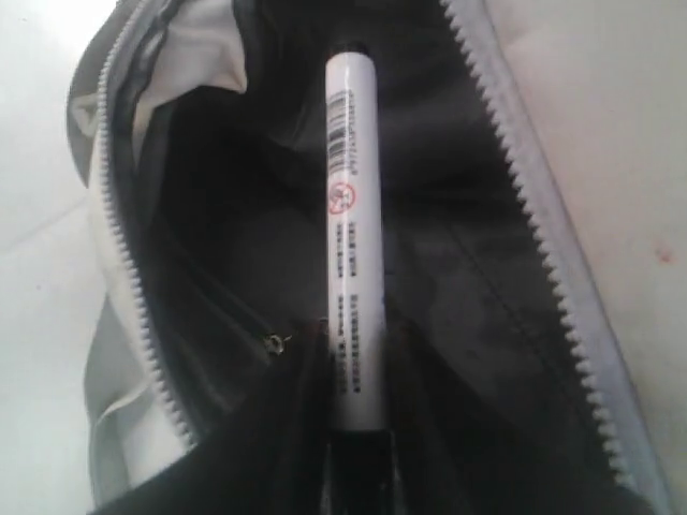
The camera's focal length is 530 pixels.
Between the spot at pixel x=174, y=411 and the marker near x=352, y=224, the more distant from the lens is the spot at pixel x=174, y=411.
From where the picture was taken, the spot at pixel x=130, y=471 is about 24.3 cm away.
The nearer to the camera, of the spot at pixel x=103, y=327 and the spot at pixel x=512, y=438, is the spot at pixel x=512, y=438.
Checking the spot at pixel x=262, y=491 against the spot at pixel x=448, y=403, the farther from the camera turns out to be the spot at pixel x=448, y=403.
